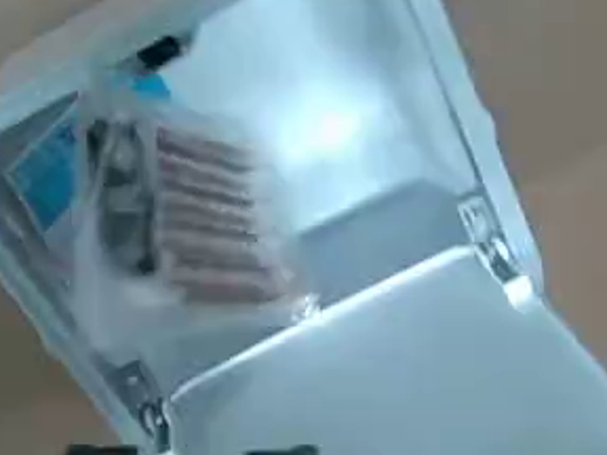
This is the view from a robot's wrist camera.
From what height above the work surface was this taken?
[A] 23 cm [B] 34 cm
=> B
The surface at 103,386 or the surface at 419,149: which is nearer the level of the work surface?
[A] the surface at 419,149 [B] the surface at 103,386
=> A
